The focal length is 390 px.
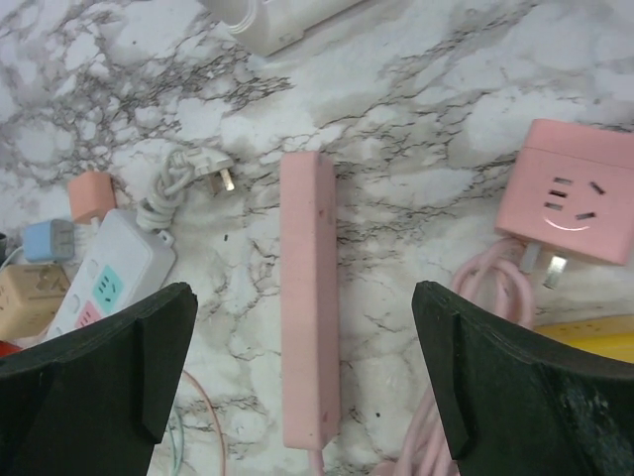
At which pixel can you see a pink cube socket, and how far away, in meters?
(584, 193), 0.181 meters

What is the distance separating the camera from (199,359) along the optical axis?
0.346m

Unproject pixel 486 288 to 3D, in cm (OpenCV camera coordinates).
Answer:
(10.8, 3.1, 24.9)

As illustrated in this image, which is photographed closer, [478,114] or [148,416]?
[148,416]

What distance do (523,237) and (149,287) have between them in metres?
0.303

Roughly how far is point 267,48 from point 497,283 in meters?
0.247

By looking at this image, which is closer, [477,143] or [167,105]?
[477,143]

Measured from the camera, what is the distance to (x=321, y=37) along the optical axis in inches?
12.27

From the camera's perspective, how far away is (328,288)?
27.2 centimetres

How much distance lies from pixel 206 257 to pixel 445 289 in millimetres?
261

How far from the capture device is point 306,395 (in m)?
0.251

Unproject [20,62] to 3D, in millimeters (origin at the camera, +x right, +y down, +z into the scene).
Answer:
(-383, -226, 492)

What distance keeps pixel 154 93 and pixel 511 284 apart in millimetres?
366

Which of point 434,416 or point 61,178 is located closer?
point 434,416

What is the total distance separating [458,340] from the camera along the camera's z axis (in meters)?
0.104

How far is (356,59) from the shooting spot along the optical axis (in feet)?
0.979

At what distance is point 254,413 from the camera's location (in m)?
0.319

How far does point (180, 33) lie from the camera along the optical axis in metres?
0.377
